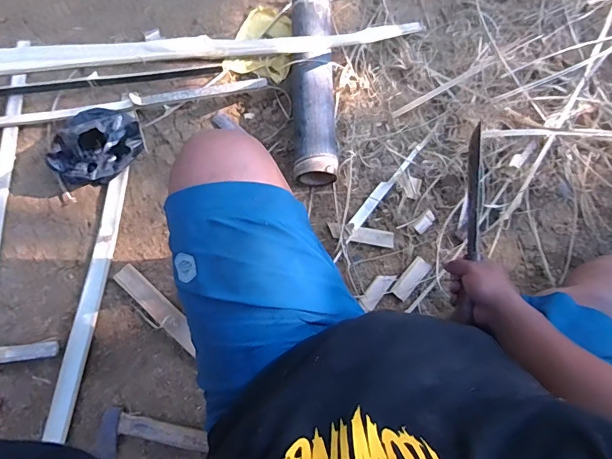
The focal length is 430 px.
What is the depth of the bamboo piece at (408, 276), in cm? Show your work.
Endpoints: (425, 261), (396, 296)
True span ≈ 9.7 cm
Span in pixels = sqrt((425 - 396)^2 + (296 - 261)^2) = 45 px
Depth = focal length * true span / span in pixels = 430 * 9.7 / 45 = 92.7 cm
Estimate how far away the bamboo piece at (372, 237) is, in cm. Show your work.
Endpoints: (351, 234), (394, 241)
True span ≈ 9.3 cm
Span in pixels = sqrt((394 - 351)^2 + (241 - 234)^2) = 44 px
Depth = focal length * true span / span in pixels = 430 * 9.3 / 44 = 90.9 cm
